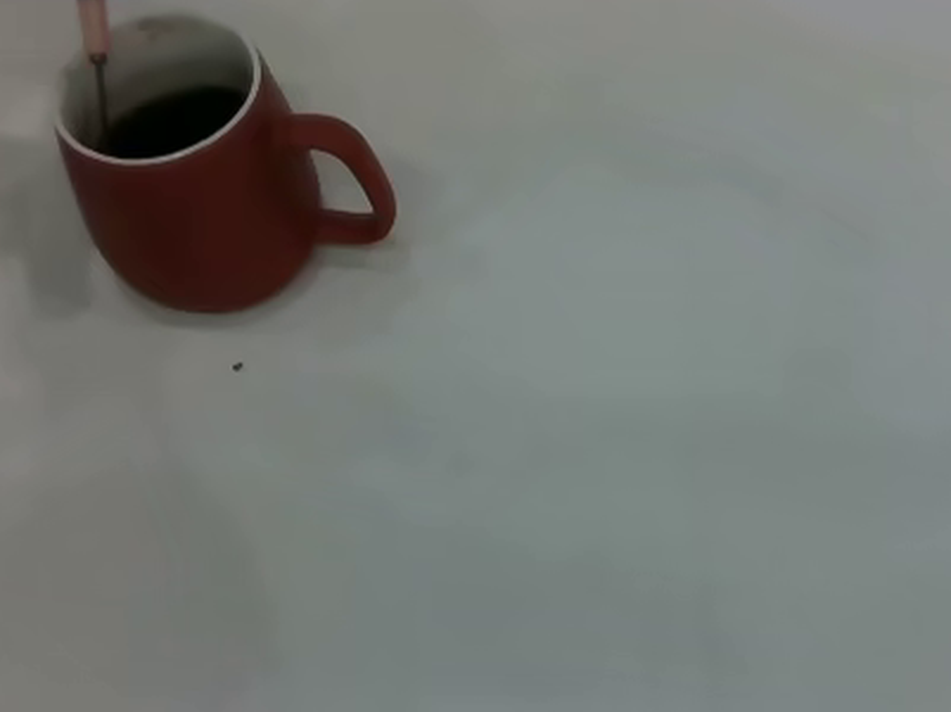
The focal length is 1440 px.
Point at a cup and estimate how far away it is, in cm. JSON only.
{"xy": [181, 191], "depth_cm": 53.7}
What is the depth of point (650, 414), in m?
0.575
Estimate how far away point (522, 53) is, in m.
0.680
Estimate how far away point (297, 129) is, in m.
0.560
